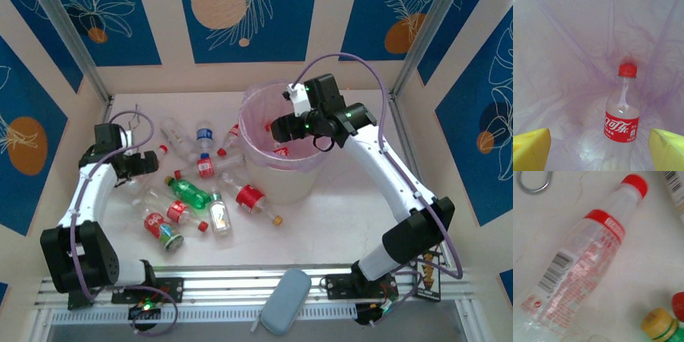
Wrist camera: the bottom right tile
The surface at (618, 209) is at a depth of 193 millimetres.
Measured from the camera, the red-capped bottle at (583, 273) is 163 millimetres away.
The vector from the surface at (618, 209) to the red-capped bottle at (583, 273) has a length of 74 millimetres.
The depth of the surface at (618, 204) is 197 millimetres.
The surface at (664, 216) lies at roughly 237 millimetres from the camera.
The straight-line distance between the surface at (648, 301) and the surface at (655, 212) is 104 millimetres.
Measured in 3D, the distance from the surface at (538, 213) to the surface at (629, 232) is 106 millimetres.
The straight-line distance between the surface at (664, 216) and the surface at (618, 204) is 71 millimetres.
